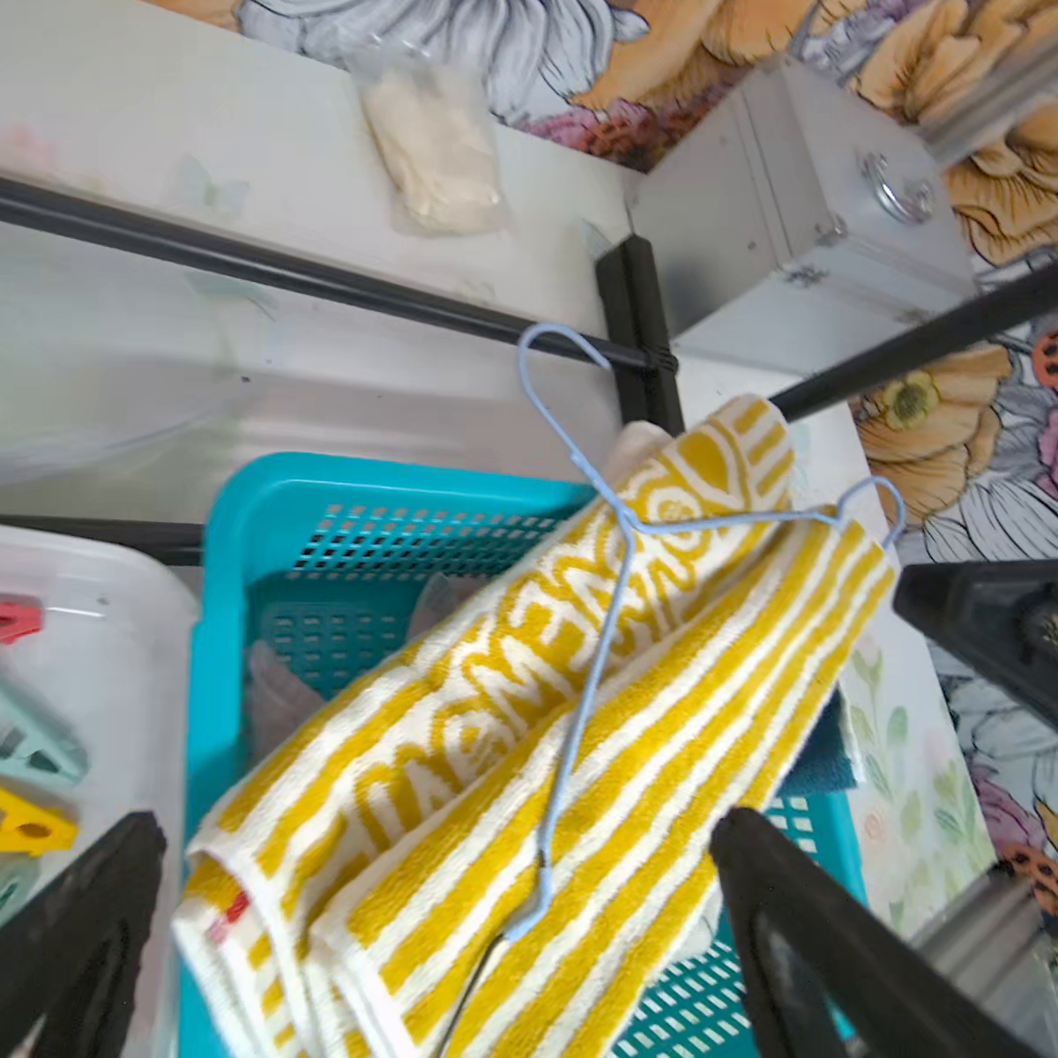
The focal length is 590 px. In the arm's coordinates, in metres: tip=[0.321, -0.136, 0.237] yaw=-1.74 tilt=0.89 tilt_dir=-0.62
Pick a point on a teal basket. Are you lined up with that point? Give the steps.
Teal basket: pixel (333, 534)
Where the gripper would land if lowered vertically: (286, 782)
Gap right in the image ≈ 0.028 m
Gap up in the image ≈ 0.093 m
Image right, in the arm's axes = (cos(yaw), sin(yaw)) = (cos(-1.74), sin(-1.74)) = (-0.168, -0.986)
Image up, in the arm's axes = (-sin(yaw), cos(yaw)) = (0.986, -0.168)
Move = gap right × image right + gap up × image up = 0.028 × (-0.168, -0.986) + 0.093 × (0.986, -0.168) = (0.087, -0.043) m
Target = tip + move = (0.321, -0.136) + (0.087, -0.043) = (0.408, -0.179) m
Distance to move = √(0.087² + (-0.043)²) = 0.097 m
Lined up (within 0.02 m)? 0.097 ≥ 0.02, so no
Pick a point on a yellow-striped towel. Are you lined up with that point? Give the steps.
Yellow-striped towel: pixel (333, 879)
Where the gripper would land if lowered vertically: (286, 782)
Gap right in the image ≈ 0.019 m
Gap up in the image ≈ -0.028 m
Image right, in the arm's axes = (cos(yaw), sin(yaw)) = (cos(-1.74), sin(-1.74)) = (-0.168, -0.986)
Image up, in the arm's axes = (-sin(yaw), cos(yaw)) = (0.986, -0.168)
Move = gap right × image right + gap up × image up = 0.019 × (-0.168, -0.986) + (-0.028) × (0.986, -0.168) = (-0.031, -0.014) m
Target = tip + move = (0.321, -0.136) + (-0.031, -0.014) = (0.290, -0.150) m
Distance to move = √((-0.031)² + (-0.014)²) = 0.034 m
Lined up (within 0.02 m)? 0.034 ≥ 0.02, so no
